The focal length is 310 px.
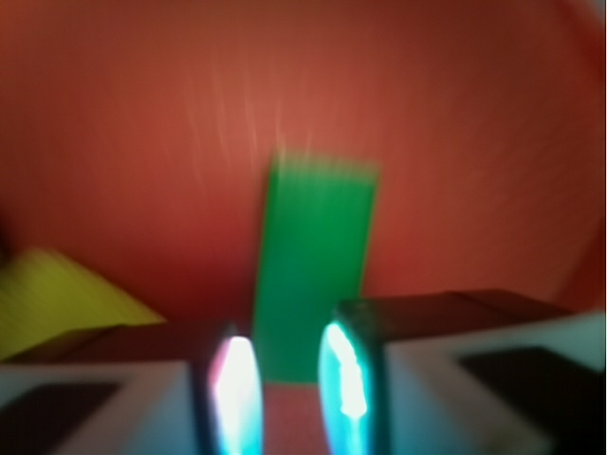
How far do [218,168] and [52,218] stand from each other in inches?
2.19

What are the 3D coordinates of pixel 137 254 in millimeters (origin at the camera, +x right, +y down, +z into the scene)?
(-49, 7, 100)

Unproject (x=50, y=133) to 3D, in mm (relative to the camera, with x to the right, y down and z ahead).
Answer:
(-73, -30, 91)

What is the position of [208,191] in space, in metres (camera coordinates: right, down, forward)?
(-0.025, -0.013, 0.099)

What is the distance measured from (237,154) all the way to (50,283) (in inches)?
2.92

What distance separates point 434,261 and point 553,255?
0.157 feet

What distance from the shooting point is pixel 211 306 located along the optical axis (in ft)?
0.344

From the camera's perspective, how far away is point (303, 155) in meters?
0.099

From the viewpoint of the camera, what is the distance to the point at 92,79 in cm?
8.9

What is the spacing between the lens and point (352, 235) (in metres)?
0.094

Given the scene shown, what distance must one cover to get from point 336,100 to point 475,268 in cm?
7.5

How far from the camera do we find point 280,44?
0.091 meters

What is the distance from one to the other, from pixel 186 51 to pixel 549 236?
13.9 cm

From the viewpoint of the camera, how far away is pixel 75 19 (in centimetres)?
8.5

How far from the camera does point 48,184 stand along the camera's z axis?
0.094m

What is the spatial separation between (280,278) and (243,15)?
0.079 meters

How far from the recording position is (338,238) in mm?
94

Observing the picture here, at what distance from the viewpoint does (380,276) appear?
0.105 meters
